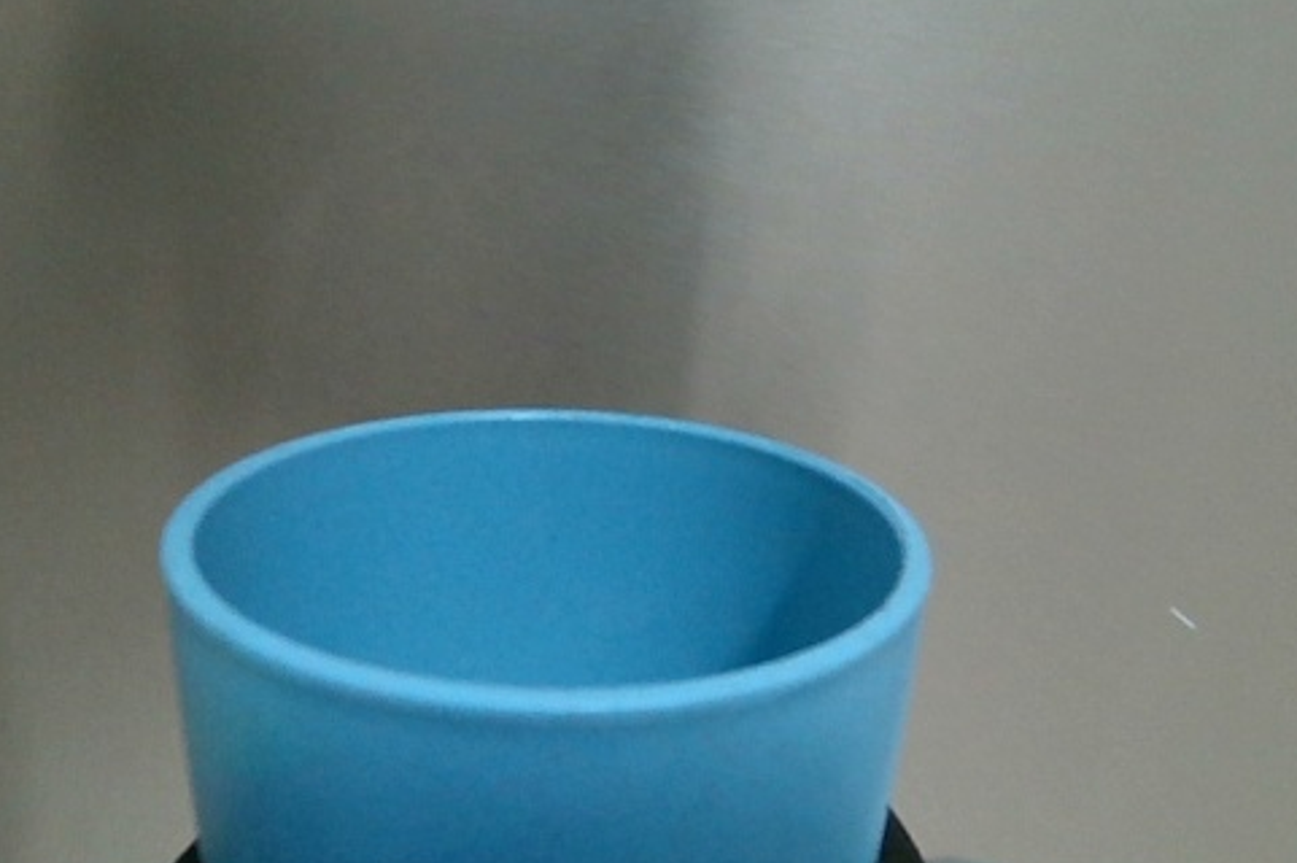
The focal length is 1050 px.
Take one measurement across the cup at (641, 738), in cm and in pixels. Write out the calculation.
True size ≈ 7.5 cm
Edge pixels: (187, 738), (899, 738)
Apparent size = 899 − 187 = 712 px
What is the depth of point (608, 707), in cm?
8.5
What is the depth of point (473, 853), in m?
0.086
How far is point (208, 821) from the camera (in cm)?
10.3
